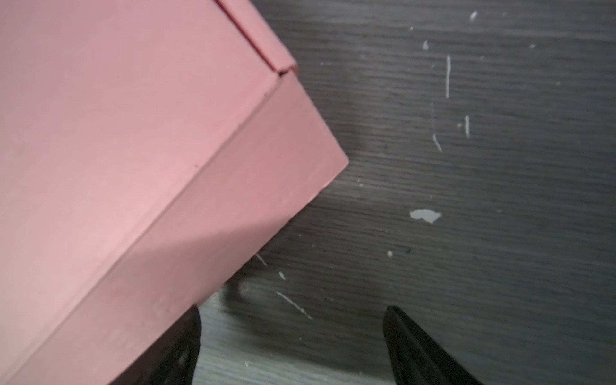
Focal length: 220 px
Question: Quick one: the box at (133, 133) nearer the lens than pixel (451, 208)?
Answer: yes

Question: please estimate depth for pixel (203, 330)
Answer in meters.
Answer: 0.111

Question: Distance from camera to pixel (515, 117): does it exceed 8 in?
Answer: no

